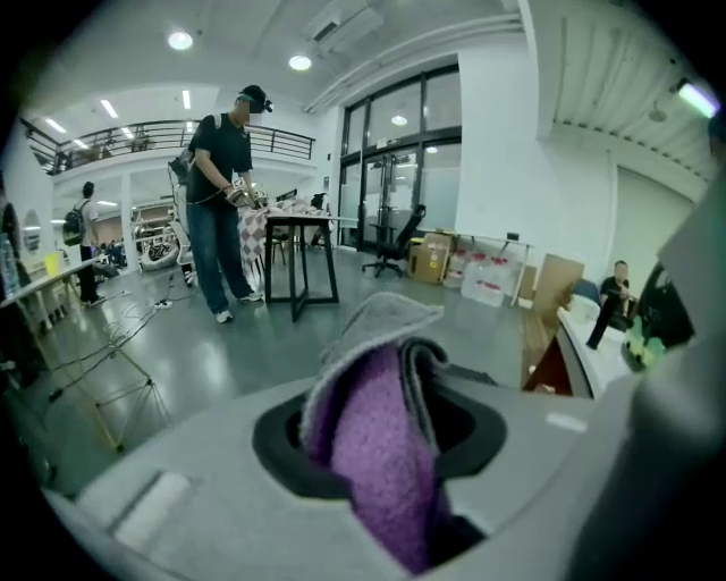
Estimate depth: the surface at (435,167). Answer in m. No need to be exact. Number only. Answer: 2.9
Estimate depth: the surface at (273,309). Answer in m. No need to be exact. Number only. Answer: 1.4
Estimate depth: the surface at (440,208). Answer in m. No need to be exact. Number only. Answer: 3.0
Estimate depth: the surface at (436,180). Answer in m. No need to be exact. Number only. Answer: 2.9
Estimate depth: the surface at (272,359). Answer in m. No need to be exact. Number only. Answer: 0.8
